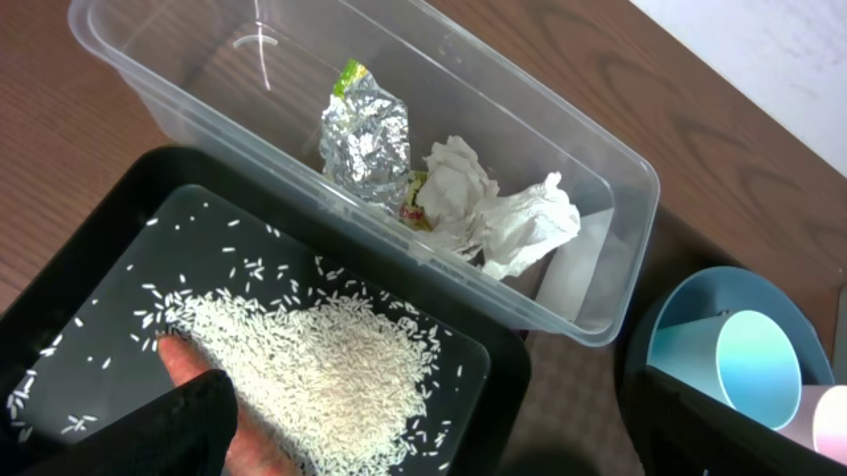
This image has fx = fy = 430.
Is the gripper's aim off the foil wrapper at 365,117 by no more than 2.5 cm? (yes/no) No
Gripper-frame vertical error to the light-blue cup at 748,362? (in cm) Down: 14.5 cm
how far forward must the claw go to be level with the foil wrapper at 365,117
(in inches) 8.7 in
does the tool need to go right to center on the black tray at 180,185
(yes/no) No
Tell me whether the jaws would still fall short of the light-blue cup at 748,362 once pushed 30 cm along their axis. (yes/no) No
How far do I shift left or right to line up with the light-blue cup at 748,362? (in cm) Right: 23.5 cm
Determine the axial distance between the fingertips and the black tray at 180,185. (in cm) 18.7 cm
